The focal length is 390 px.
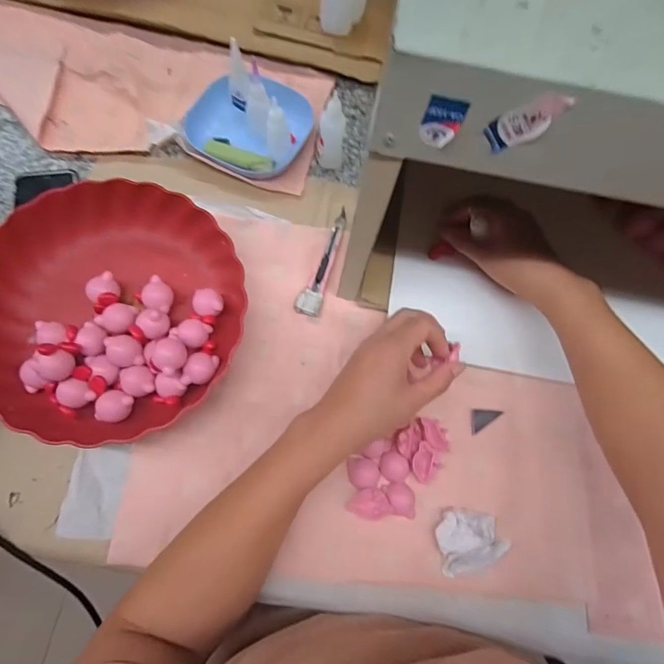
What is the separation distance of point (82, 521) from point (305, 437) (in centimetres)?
21.4

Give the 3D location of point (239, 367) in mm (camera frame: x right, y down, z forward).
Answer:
(-91, 36, 391)

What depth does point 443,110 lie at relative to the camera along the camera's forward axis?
199 mm

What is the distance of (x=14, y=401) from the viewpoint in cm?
35.3

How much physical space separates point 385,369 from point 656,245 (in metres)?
0.407

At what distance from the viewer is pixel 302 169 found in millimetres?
485

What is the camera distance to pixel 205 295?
1.272 ft

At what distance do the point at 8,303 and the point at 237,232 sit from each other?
23.0cm

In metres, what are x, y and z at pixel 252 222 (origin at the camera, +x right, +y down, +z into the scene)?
(-0.091, -0.126, 0.454)

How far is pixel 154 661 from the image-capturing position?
0.265 metres

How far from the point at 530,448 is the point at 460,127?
1.028 feet

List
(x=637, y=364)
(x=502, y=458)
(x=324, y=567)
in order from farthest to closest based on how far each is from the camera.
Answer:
(x=502, y=458), (x=324, y=567), (x=637, y=364)

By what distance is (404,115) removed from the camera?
206 millimetres

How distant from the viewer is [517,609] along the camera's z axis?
34.2cm

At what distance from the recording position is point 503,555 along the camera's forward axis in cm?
35.3

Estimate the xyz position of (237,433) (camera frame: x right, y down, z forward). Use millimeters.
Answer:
(-91, 99, 382)

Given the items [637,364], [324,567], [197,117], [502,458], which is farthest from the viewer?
[197,117]

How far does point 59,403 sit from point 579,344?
46.2 cm

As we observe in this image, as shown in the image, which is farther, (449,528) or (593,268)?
(593,268)

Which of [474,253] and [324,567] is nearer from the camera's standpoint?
[324,567]

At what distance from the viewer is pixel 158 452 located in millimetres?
362

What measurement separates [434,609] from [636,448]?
0.210m

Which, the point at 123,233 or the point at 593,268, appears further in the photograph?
the point at 593,268
